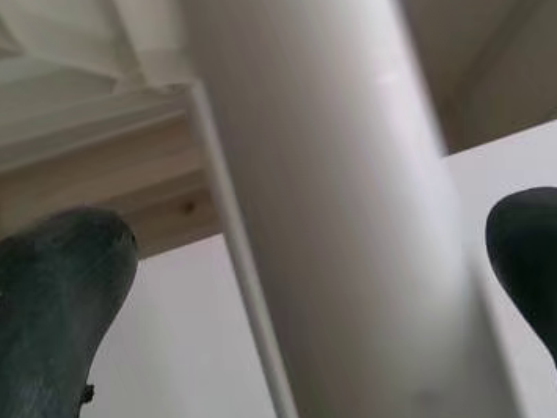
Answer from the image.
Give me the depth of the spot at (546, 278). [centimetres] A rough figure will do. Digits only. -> 8
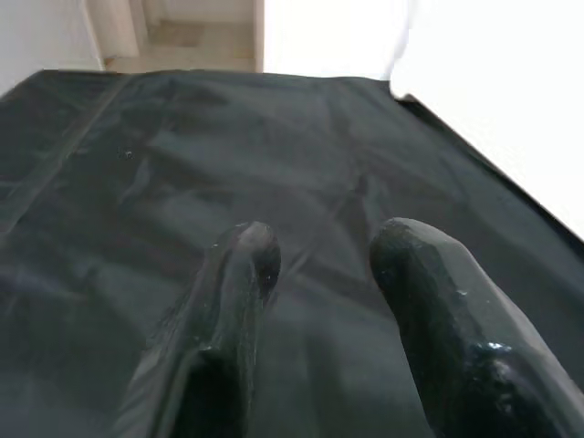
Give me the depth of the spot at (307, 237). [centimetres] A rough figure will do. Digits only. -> 29
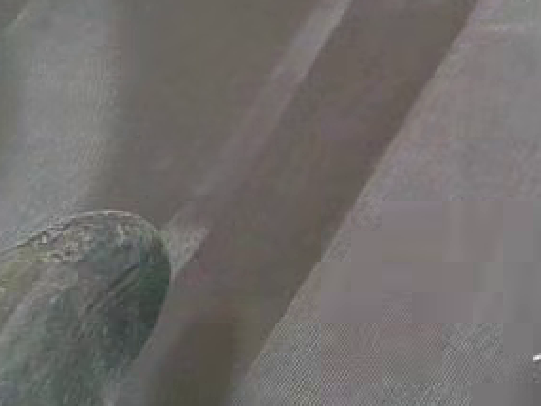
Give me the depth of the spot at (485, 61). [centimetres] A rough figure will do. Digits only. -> 17
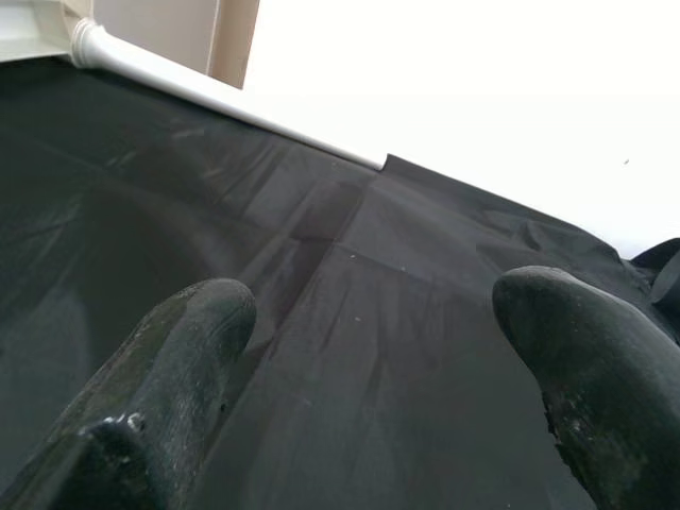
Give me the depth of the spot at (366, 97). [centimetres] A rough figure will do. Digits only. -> 51
